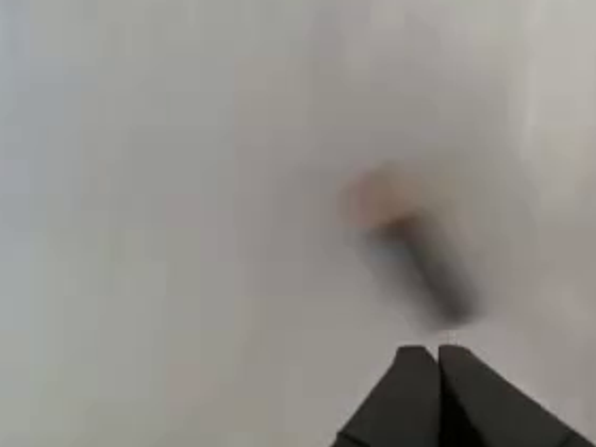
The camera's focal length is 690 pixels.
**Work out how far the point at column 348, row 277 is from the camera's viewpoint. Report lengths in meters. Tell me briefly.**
Maybe 0.171 m.

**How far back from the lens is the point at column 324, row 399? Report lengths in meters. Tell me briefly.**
0.177 m.

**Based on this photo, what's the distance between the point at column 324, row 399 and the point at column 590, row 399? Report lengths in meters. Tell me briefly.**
Best guess: 0.068 m.

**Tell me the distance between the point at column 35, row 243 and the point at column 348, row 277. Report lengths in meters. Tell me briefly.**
Just about 0.082 m.

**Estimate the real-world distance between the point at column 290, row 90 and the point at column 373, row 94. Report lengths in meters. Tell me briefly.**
0.020 m

